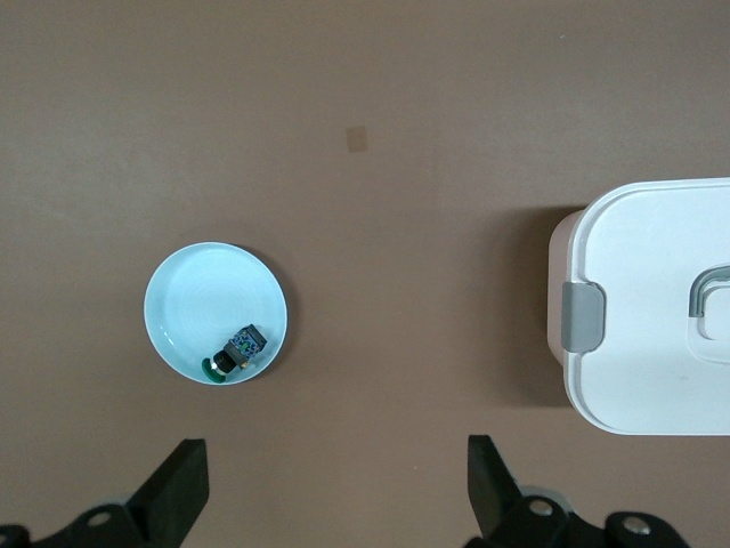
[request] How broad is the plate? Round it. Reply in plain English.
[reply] The plate: about 7 inches.
